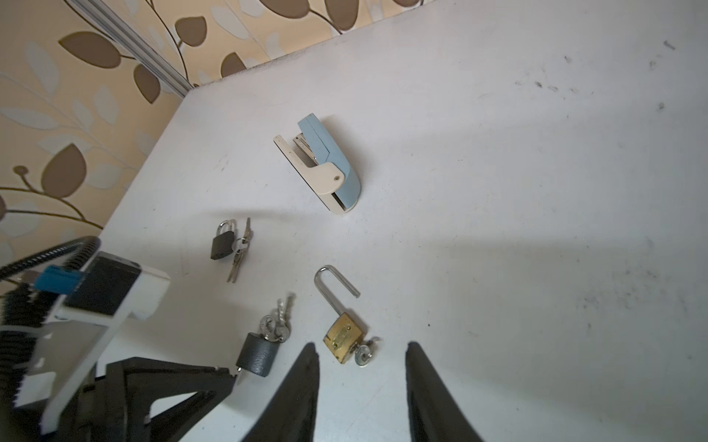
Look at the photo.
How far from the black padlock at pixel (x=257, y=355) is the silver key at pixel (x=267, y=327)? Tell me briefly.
Somewhere around 1.1 in.
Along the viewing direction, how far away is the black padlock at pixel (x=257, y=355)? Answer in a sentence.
I'd estimate 9.4 in.
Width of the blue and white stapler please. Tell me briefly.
Close to 2.0 in.
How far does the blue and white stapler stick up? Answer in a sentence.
It stands 1.6 in high.
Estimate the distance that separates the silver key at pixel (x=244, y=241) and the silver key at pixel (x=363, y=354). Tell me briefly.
Looks like 8.4 in.
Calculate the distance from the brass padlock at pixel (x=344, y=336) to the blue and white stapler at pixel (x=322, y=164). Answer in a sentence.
I'd say 6.5 in.
